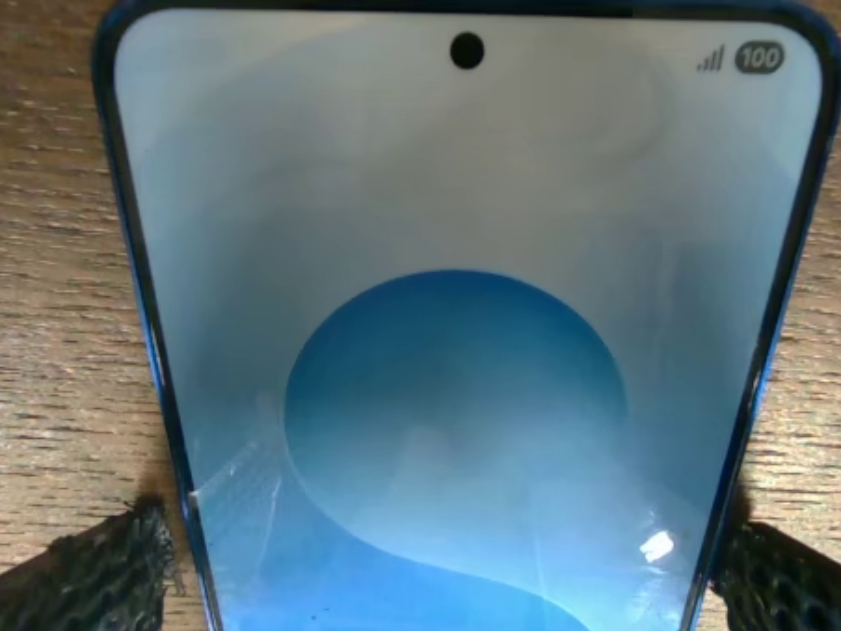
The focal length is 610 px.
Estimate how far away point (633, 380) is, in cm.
8.2
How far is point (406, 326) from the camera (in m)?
0.078
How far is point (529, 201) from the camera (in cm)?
7.1
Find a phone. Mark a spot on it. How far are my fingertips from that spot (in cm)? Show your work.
Where the fingertips would meet: at (449, 550), depth ≈ 9.5 cm
Phone: at (467, 198), depth ≈ 7.1 cm
Ahead = object depth - fingertip depth = 7.1 - 9.5 = -2.4 cm
Right of the fingertips ≈ 0.2 cm
Down from the fingertips ≈ -5.0 cm
Straight-line distance = √(ahead² + right² + down²) = √((-2.4)² + 0.2² + (-5.0)²) = 5.5 cm
